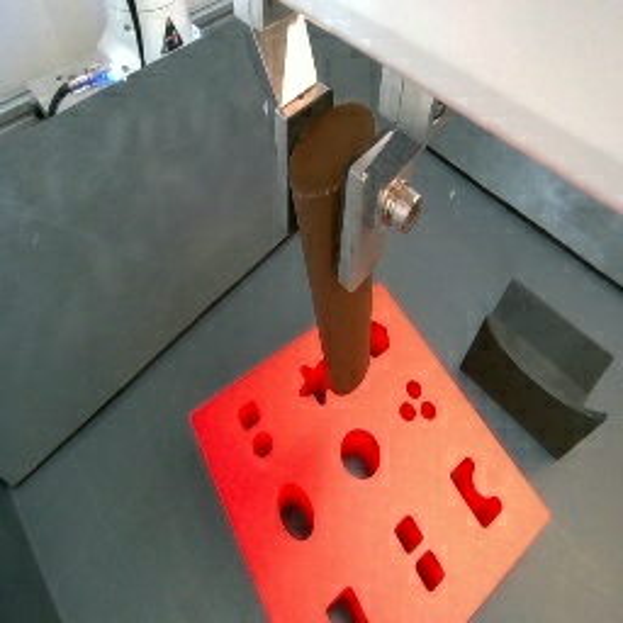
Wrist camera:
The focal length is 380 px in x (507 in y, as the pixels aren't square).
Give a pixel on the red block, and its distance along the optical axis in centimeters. (366, 463), 37.2cm
